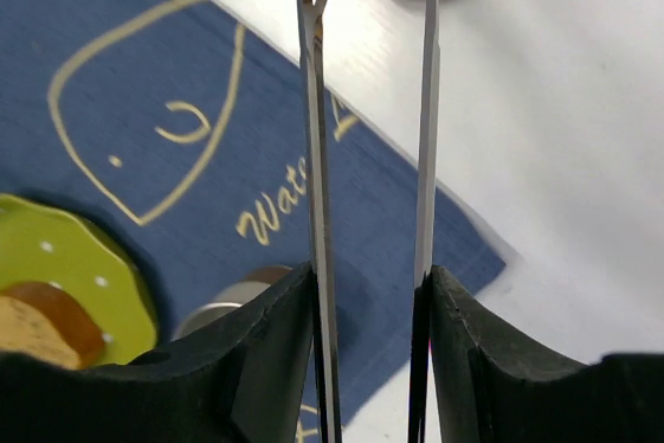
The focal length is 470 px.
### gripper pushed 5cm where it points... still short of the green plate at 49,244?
yep

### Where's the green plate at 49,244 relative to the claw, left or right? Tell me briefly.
Left, no doubt.

